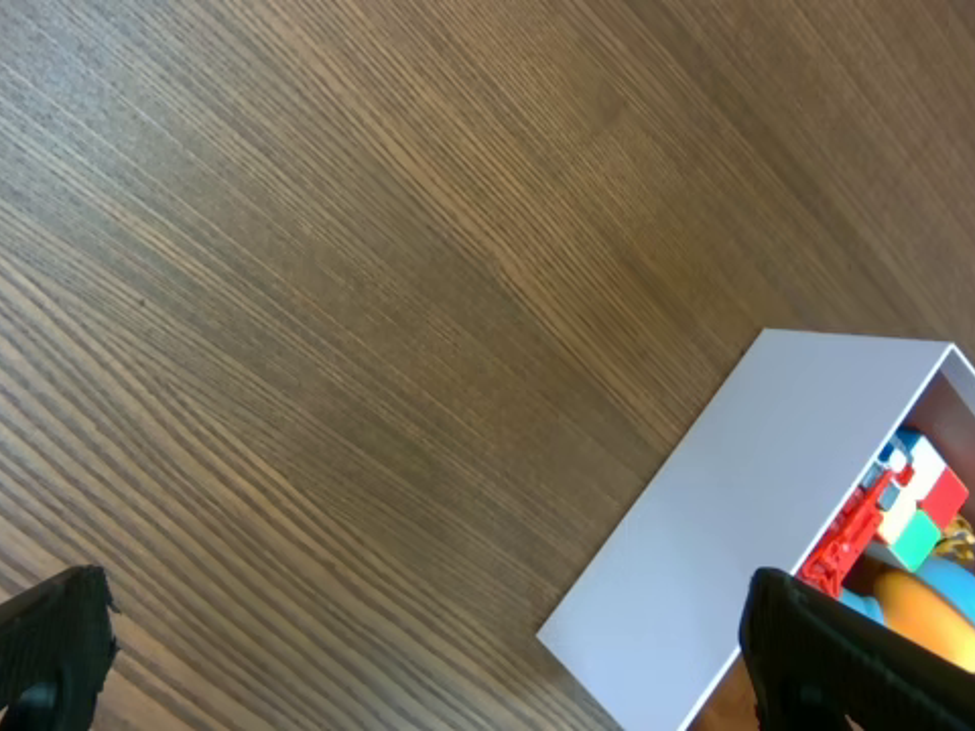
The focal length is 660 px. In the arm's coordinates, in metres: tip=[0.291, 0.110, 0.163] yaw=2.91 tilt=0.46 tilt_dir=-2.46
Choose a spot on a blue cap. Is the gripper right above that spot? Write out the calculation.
Blue cap: at (945, 577)
Where the gripper would land: (297, 408)
Error right in the image ≈ 0.296 m
Error up in the image ≈ -0.083 m
Image right, in the arm's axes = (cos(yaw), sin(yaw)) = (cos(2.91), sin(2.91)) = (-0.973, 0.230)
Image up, in the arm's axes = (-sin(yaw), cos(yaw)) = (-0.230, -0.973)
Move = error right · image right + error up · image up = 0.296 · (-0.973, 0.230) + (-0.083) · (-0.230, -0.973) = (-0.269, 0.149) m
New position = tip + move = (0.291, 0.110) + (-0.269, 0.149) = (0.022, 0.259) m
Length of the move = √((-0.269)² + 0.149²) = 0.308 m
Lined up (within 0.02 m)? 0.308 ≥ 0.02, so no
